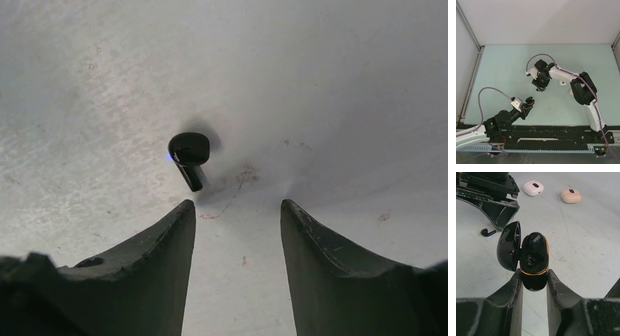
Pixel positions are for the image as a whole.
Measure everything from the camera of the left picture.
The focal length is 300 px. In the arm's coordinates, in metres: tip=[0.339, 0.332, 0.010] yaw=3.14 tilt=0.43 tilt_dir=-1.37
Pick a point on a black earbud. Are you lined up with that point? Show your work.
Black earbud: pixel (189, 158)
Spot straight below the gripper: (236, 201)
Error right in the image ~ -0.019 m
Error up in the image ~ 0.028 m
Image right, in the arm's axes = (cos(yaw), sin(yaw)) = (cos(3.14), sin(3.14)) = (-1.000, 0.002)
Image up, in the arm's axes = (-sin(yaw), cos(yaw)) = (-0.002, -1.000)
Move = error right * image right + error up * image up = -0.019 * (-1.000, 0.002) + 0.028 * (-0.002, -1.000) = (0.019, -0.028) m
Target = tip + move = (0.339, 0.332) + (0.019, -0.028) = (0.358, 0.304) m
Distance to move = sqrt(0.019**2 + (-0.028)**2) = 0.034 m
Lined up (within 0.02 m)? 0.034 >= 0.02, so no
